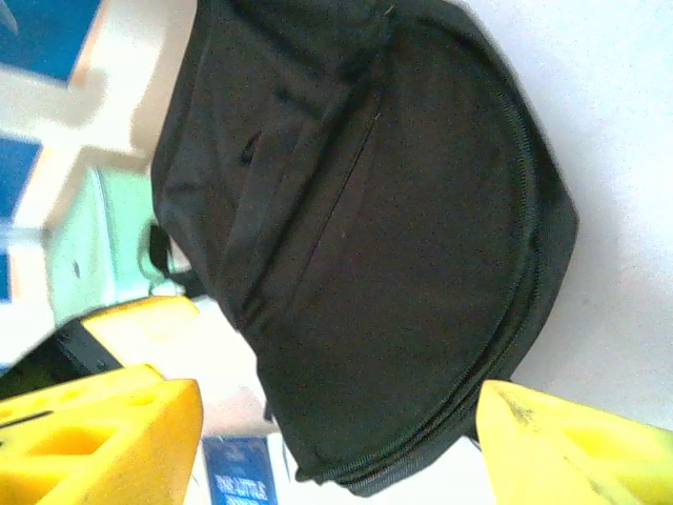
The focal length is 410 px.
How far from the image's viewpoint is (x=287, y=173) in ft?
0.953

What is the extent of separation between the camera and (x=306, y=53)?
28.6 cm

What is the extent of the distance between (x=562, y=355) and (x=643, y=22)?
18.3 centimetres

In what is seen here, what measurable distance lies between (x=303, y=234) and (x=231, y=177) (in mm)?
84

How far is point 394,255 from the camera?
24.6 centimetres

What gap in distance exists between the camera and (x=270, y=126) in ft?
0.939

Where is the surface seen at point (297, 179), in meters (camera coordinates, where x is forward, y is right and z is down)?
(0.292, -0.025, -0.051)

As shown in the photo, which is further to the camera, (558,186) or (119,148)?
(119,148)

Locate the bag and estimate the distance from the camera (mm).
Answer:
[368, 242], 267 mm

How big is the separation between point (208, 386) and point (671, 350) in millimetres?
445

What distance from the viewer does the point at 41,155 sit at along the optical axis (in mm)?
613

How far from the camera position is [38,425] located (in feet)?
0.227

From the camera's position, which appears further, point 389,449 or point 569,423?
point 389,449

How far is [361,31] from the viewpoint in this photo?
256mm

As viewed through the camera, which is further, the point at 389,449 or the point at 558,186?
the point at 389,449

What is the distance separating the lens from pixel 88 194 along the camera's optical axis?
55.6cm

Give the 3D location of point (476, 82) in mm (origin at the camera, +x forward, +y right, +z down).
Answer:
(204, 72, -84)

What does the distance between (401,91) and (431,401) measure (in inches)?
6.87
